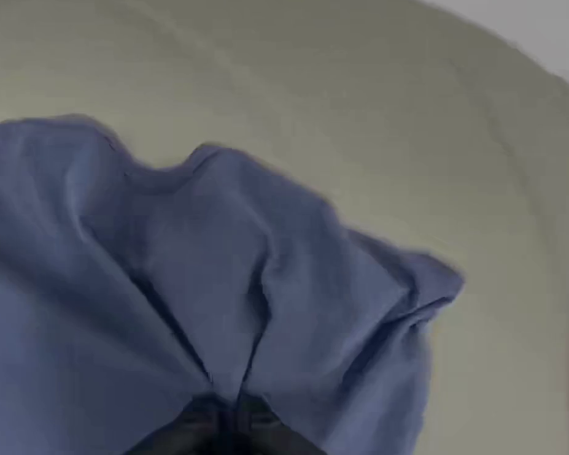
Prompt: Of the spot at (124, 237) and the spot at (415, 119), which is a longer way from the camera?
1: the spot at (124, 237) 2: the spot at (415, 119)
Response: 2

Prompt: the spot at (25, 30) vs the spot at (490, 28), which is further away
1: the spot at (490, 28) 2: the spot at (25, 30)
Response: 1

Prompt: Of the spot at (12, 19) and the spot at (265, 130), which lies nearer to the camera?
1: the spot at (12, 19) 2: the spot at (265, 130)
Response: 2

Prompt: What's the depth to the spot at (124, 250)?
1: 7.3 centimeters 2: 3.6 centimeters 3: 15.0 centimeters
Response: 3

Prompt: Could you tell me how far apart the spot at (12, 19) and the spot at (25, 30) really are?
1: 2.3 centimeters 2: 5.0 centimeters
Response: 2

